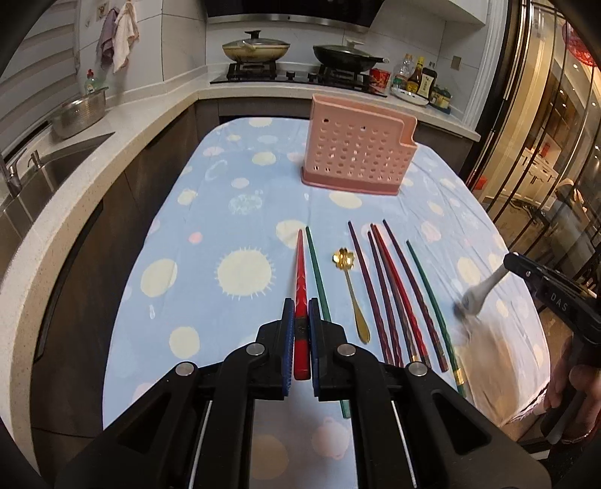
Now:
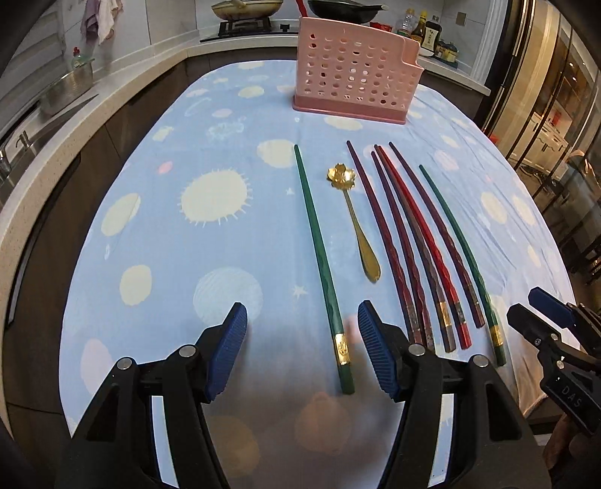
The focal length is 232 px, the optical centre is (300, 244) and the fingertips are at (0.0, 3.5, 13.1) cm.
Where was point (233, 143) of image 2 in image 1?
[254, 220]
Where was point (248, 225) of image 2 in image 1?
[274, 301]
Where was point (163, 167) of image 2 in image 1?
[193, 237]
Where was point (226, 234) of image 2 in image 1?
[258, 307]
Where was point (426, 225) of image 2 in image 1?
[407, 297]
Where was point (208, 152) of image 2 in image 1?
[232, 226]
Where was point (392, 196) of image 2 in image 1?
[382, 273]
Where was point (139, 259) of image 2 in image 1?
[185, 322]
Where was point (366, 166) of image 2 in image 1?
[363, 246]
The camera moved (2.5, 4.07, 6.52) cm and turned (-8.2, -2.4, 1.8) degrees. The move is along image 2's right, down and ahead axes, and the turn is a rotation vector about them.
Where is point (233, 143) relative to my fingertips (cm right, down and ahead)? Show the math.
Match in image 1: (254, 220)
Lens distortion: too large to triangulate
Depth ~ 24.0 cm
Right of the camera ~ -7.7 cm
Down from the camera ~ -11.5 cm
Offset = (right, down, depth) - fingertips = (-7.7, -11.5, 24.0) - (0.0, 3.5, 13.1) = (-7.7, -15.0, 10.9) cm
Would closing now pinch that exact spot? no
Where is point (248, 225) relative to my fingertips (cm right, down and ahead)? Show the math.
Match in image 1: (274, 301)
Lens distortion: too large to triangulate
Depth ~ 18.0 cm
Right of the camera = (x - centre x) * depth / focal length = (248 - 300) * 18.0 / 232 = -4.0 cm
Down from the camera = (y - centre y) * depth / focal length = (225 - 244) * 18.0 / 232 = -1.5 cm
Offset = (right, down, depth) - fingertips = (-4.0, -1.5, 18.0) - (0.0, 3.5, 13.1) = (-4.0, -5.0, 4.9) cm
Would closing now pinch that exact spot? no
